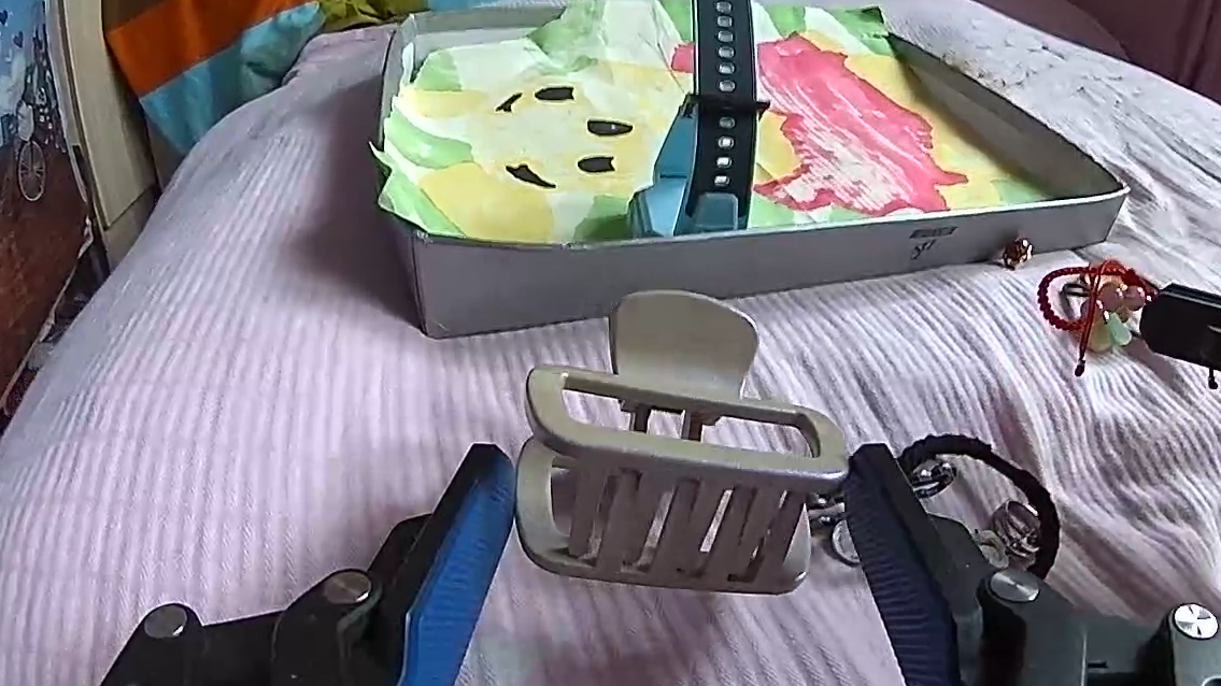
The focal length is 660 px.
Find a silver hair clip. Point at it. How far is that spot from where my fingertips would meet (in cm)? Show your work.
Where the fingertips would meet: at (678, 462), depth ~ 13.1 cm
Silver hair clip: at (680, 486), depth ~ 10.6 cm
Ahead = object depth - fingertip depth = 10.6 - 13.1 = -2.5 cm
Right of the fingertips ~ 0.0 cm
Down from the fingertips ~ -0.2 cm
Straight-line distance = sqrt(ahead**2 + right**2 + down**2) = sqrt((-2.5)**2 + 0.0**2 + (-0.2)**2) = 2.5 cm
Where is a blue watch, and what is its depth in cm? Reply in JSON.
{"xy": [707, 142], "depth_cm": 19.2}
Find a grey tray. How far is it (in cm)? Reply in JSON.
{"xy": [755, 271], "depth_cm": 21.6}
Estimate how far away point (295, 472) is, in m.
0.123
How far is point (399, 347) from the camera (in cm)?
17.5
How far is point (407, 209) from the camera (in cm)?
17.3
